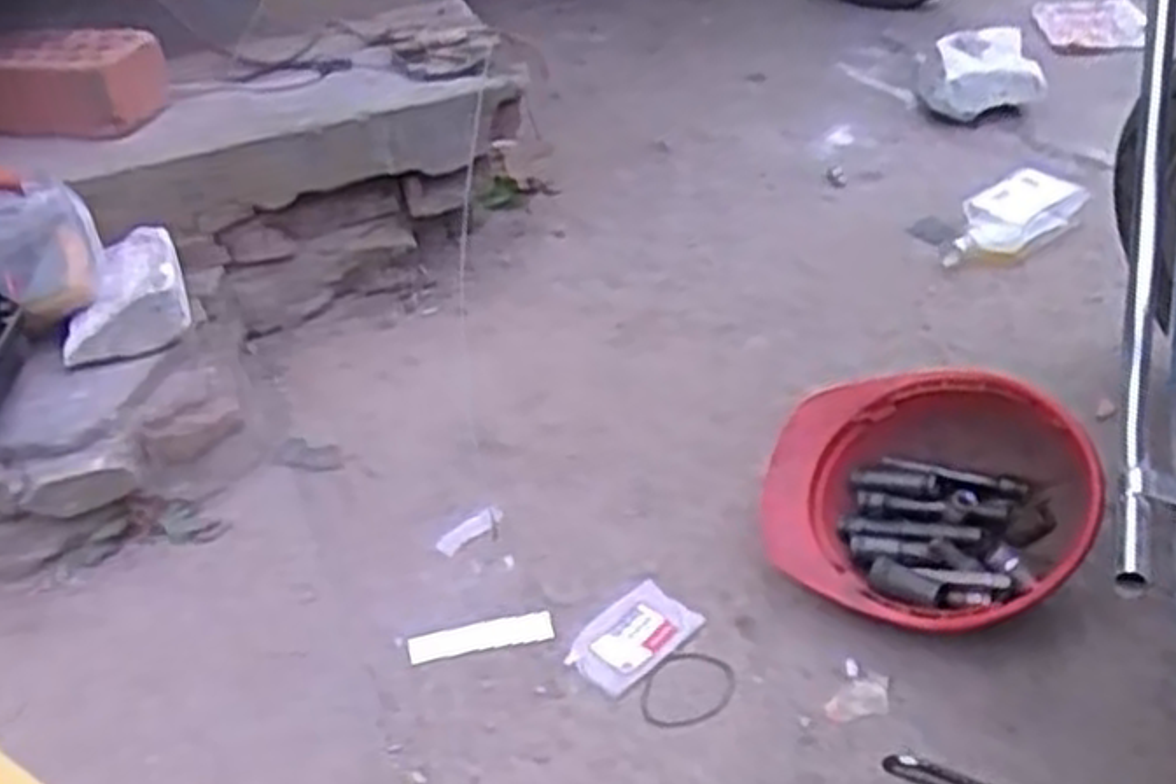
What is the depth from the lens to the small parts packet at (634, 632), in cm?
110.5
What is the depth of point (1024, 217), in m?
1.54
